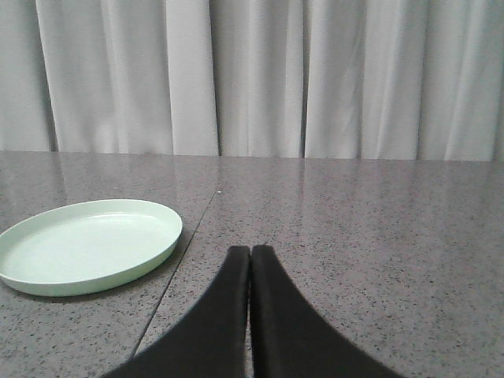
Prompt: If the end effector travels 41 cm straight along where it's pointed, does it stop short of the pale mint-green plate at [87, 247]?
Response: No.

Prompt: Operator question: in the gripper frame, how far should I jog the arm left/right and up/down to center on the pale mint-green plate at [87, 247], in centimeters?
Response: 17.3 cm to the left and 14.9 cm down.

